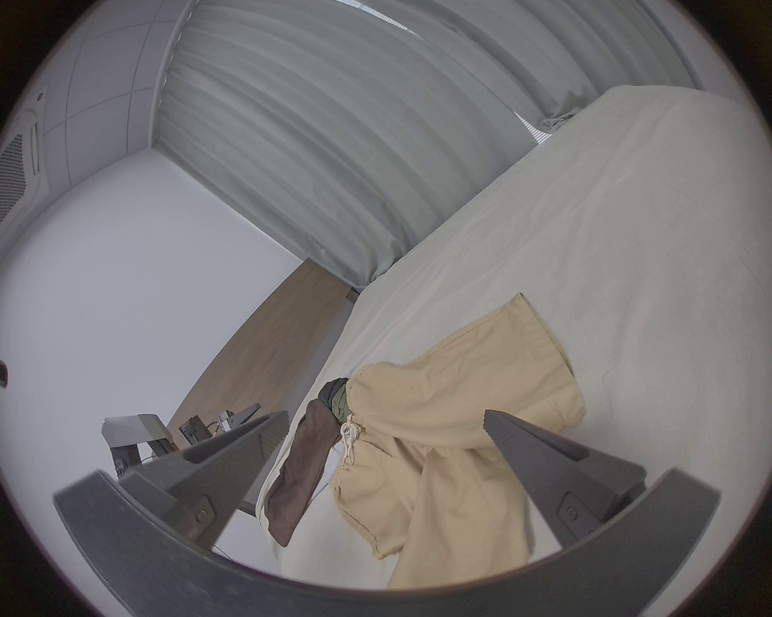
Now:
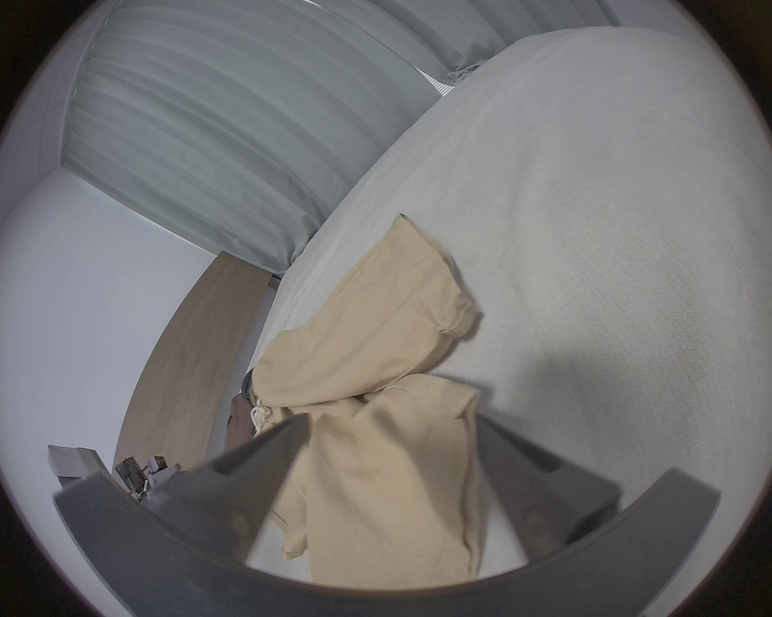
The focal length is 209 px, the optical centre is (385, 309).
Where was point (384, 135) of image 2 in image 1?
[479, 176]
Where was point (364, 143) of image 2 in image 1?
[459, 181]
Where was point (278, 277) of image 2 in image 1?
[356, 291]
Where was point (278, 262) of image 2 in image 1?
[359, 278]
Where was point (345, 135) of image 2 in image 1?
[443, 171]
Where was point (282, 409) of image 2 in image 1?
[394, 439]
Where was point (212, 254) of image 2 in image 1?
[299, 259]
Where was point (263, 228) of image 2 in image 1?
[351, 245]
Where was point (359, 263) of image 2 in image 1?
[473, 324]
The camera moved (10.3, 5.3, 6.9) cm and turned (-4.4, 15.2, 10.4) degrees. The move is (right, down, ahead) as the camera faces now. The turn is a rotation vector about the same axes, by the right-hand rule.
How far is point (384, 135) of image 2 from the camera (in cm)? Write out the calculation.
In image 1: (479, 176)
Lens distortion: too large to triangulate
Estimated depth ~ 81.1 cm
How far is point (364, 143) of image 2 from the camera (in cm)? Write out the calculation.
In image 1: (459, 181)
Lens distortion: too large to triangulate
Estimated depth ~ 83.4 cm
